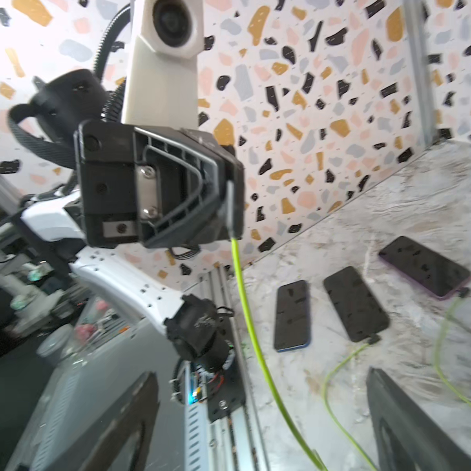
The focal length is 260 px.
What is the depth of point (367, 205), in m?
0.684
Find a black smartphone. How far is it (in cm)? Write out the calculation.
Pixel: (293, 301)
Endpoints: (276, 315), (309, 315)
Apparent size = 309 - 276 = 33 px
Actual size: about 6.8 cm
Distance from the camera = focal length * actual size / apparent size = 260 * 6.8 / 33 = 53.6 cm
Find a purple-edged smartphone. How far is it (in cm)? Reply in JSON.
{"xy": [424, 265], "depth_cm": 46.5}
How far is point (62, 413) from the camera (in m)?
0.631
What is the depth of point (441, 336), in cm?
37.6
